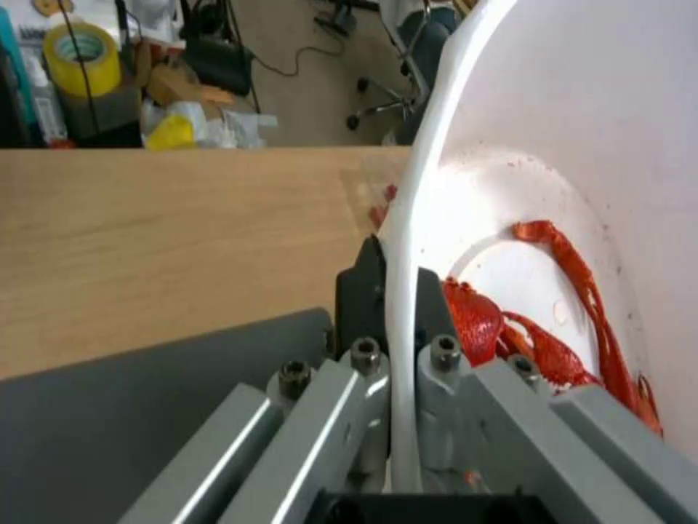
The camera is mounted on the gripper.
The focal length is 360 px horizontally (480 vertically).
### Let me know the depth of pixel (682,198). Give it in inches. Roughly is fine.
8 inches

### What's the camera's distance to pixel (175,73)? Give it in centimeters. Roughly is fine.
153 centimeters

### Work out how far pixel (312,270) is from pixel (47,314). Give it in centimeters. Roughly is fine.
34 centimeters

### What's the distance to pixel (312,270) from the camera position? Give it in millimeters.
566 millimeters

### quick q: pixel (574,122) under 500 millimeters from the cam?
yes

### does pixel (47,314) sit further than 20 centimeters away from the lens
yes

